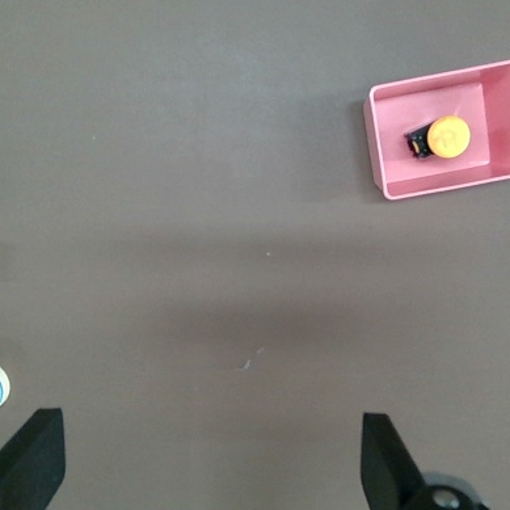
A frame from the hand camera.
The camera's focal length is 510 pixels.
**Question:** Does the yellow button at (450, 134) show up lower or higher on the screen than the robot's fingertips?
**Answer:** Higher.

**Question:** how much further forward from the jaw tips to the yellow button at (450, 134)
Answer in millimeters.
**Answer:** 318 mm.

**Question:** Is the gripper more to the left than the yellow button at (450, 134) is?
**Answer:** Yep.

